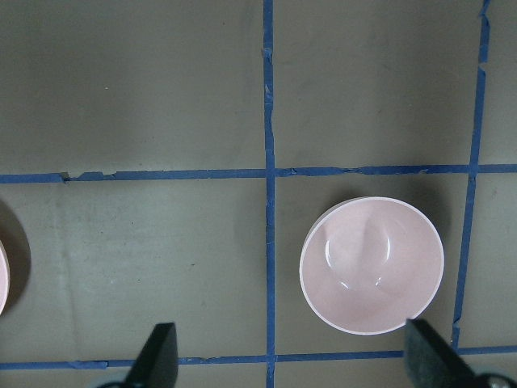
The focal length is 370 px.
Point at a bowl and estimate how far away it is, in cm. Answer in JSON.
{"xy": [372, 258], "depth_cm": 44.3}
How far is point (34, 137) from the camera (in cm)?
40.7
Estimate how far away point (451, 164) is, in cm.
42.9
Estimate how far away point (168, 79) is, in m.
0.399
